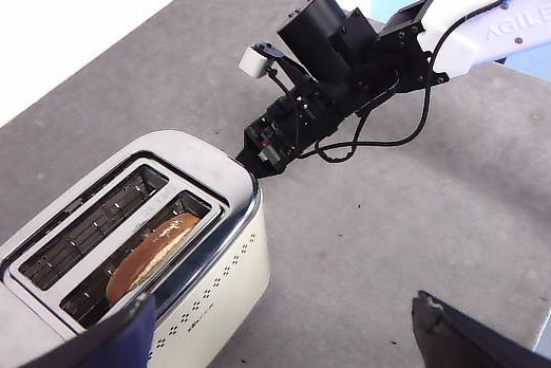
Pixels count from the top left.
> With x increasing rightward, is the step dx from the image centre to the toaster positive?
No.
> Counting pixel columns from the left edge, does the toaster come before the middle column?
Yes.
